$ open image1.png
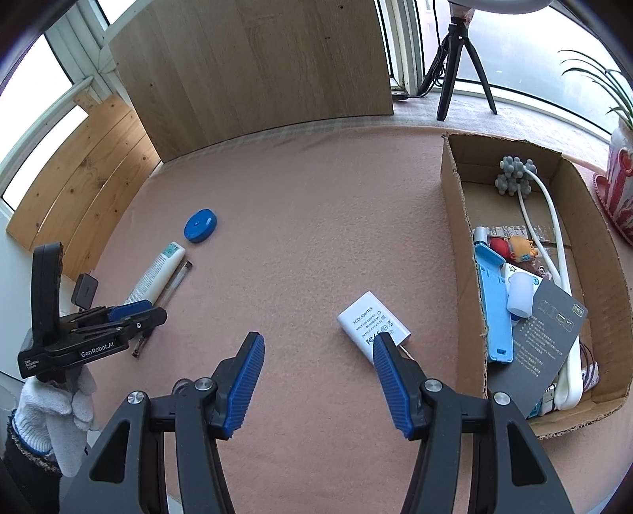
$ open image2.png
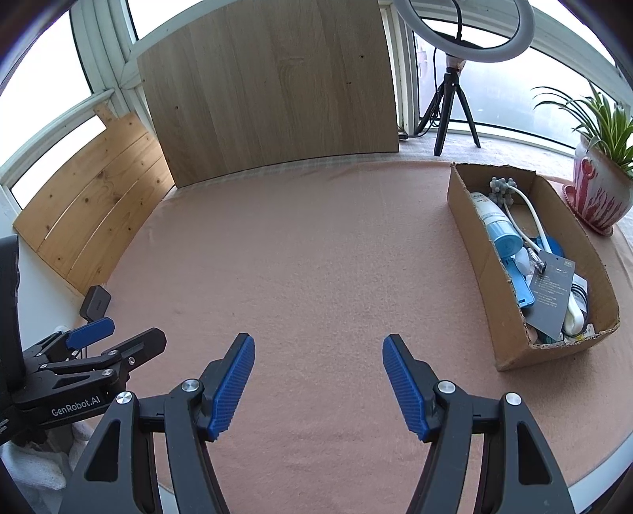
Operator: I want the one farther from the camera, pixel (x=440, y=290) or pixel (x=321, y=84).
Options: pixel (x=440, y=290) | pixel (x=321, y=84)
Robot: pixel (x=321, y=84)
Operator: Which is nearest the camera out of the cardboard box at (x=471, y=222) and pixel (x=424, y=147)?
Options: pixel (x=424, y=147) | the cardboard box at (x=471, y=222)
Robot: the cardboard box at (x=471, y=222)
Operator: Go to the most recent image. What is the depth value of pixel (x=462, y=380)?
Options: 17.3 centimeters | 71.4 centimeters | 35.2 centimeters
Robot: 17.3 centimeters
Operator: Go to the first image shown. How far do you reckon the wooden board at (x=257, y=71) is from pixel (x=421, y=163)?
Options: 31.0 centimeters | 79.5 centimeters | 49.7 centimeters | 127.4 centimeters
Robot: 31.0 centimeters
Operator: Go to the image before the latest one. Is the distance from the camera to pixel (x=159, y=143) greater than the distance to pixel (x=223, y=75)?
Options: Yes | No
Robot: Yes
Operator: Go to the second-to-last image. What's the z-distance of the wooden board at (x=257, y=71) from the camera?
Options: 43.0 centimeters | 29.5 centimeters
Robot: 29.5 centimeters
